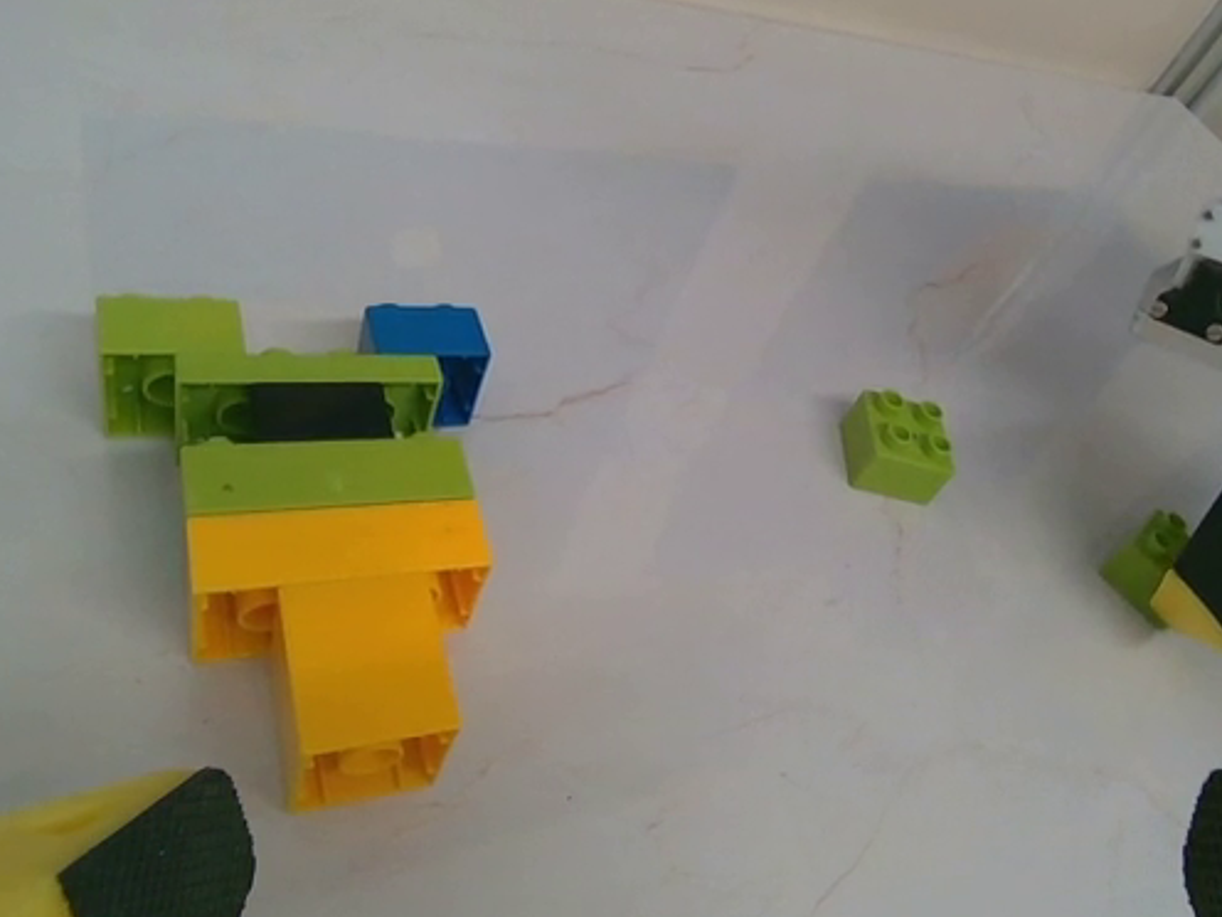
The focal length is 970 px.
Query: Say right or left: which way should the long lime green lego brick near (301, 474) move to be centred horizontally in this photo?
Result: right
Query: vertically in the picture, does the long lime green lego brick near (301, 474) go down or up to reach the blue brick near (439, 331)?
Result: up
